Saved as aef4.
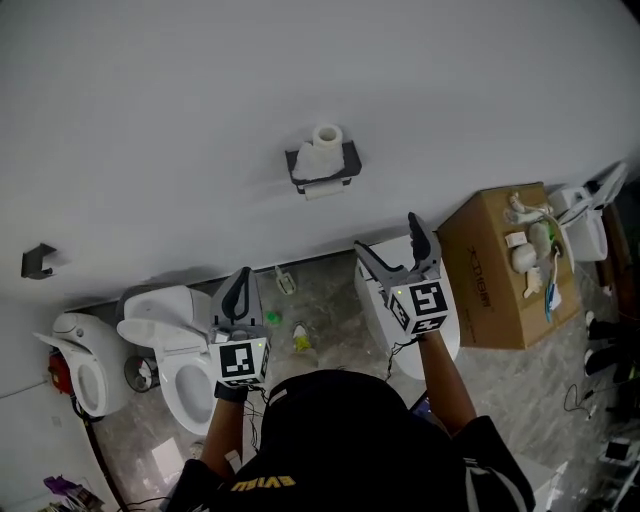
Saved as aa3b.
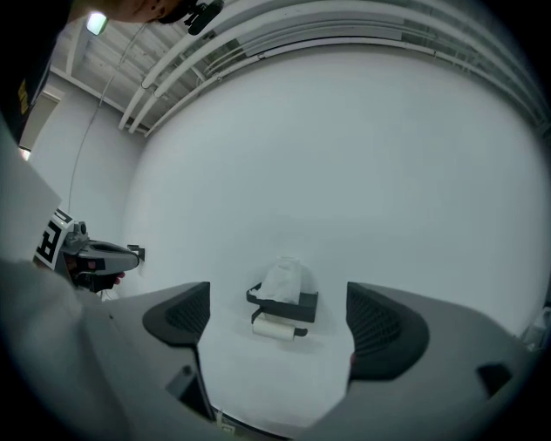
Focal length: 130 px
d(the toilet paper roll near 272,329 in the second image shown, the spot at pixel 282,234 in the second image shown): 243 millimeters.
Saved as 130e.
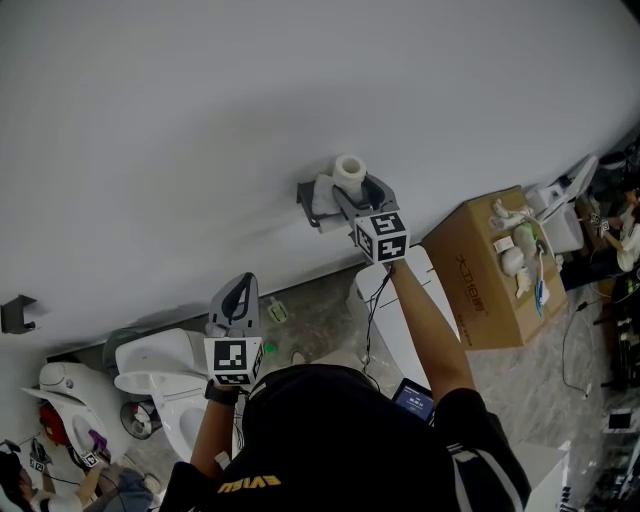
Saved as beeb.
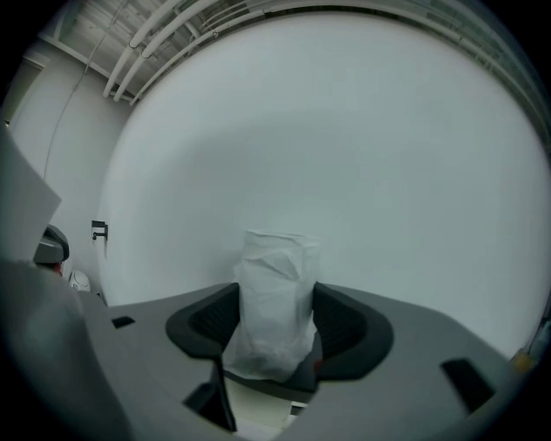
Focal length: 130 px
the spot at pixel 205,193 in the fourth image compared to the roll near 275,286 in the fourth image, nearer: The roll near 275,286 in the fourth image.
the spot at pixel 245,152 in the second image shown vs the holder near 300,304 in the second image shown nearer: The holder near 300,304 in the second image shown.
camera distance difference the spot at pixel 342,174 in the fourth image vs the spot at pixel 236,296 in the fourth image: 50 millimeters.
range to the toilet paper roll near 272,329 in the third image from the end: 250 millimeters.
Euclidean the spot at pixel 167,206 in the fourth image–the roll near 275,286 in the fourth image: 262 millimeters.
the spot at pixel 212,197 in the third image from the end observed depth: 500 millimeters.
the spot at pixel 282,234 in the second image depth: 376 millimeters.
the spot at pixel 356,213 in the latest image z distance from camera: 125 millimeters.
